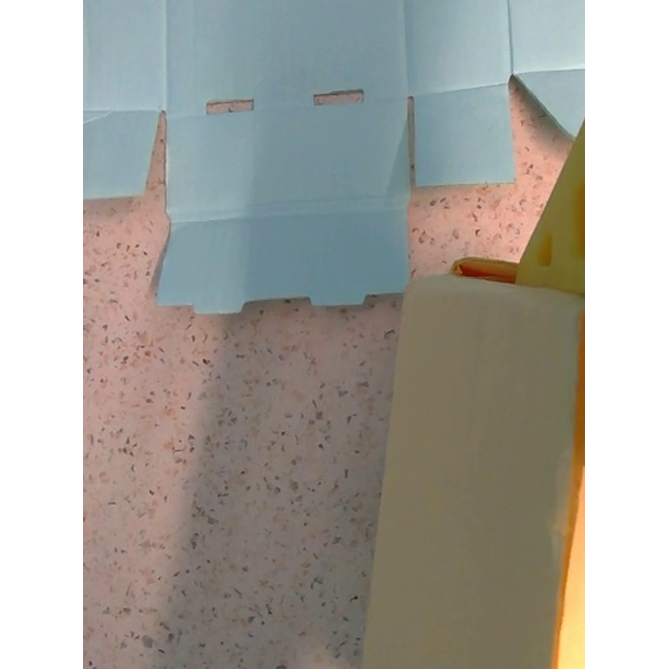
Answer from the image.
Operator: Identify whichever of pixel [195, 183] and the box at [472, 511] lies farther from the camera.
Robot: pixel [195, 183]
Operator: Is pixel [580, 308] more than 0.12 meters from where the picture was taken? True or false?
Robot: false
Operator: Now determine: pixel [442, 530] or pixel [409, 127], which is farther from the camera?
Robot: pixel [409, 127]
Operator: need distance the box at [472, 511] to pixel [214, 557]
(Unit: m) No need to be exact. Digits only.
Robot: 0.16
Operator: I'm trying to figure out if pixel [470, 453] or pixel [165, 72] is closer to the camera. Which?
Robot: pixel [470, 453]
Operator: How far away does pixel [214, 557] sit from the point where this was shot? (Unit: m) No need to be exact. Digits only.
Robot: 0.21
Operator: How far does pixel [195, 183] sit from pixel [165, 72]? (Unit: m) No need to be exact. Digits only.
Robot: 0.05
